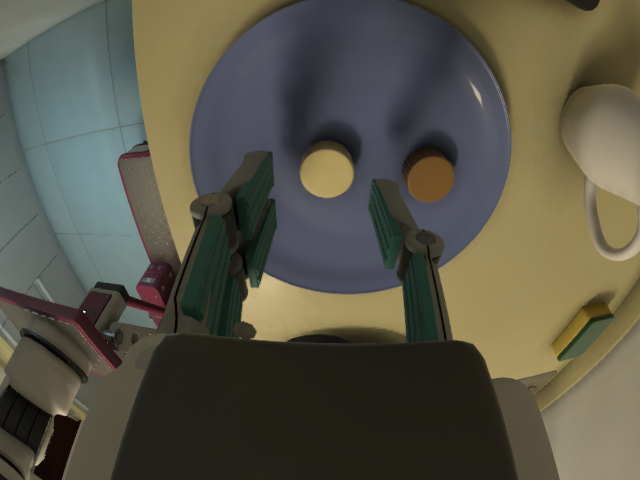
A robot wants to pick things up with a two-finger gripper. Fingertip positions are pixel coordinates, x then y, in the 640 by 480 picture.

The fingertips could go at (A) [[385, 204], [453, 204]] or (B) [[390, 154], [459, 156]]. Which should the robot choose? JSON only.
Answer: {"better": "B", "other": "slips"}

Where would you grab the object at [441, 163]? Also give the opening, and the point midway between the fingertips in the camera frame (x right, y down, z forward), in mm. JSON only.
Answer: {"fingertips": [[391, 195], [458, 147]], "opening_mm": 53, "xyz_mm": [66, -43, 169]}

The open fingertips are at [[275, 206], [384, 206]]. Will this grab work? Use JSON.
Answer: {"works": false, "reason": "misses"}

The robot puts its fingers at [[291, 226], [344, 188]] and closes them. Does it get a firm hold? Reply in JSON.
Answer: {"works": false, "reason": "finger_hits_object"}

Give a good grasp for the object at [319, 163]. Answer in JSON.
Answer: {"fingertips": [[283, 165], [371, 166]]}

